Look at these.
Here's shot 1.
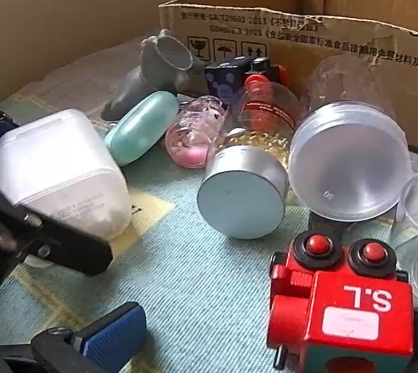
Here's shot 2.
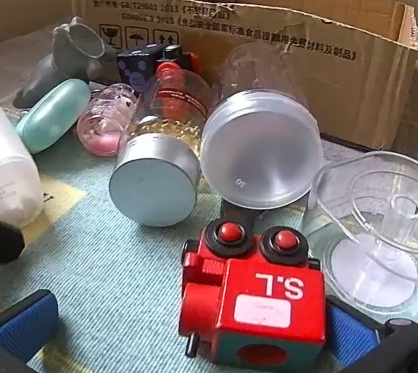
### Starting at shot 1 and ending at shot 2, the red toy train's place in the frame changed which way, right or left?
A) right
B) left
B)

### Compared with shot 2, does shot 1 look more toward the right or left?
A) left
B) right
A)

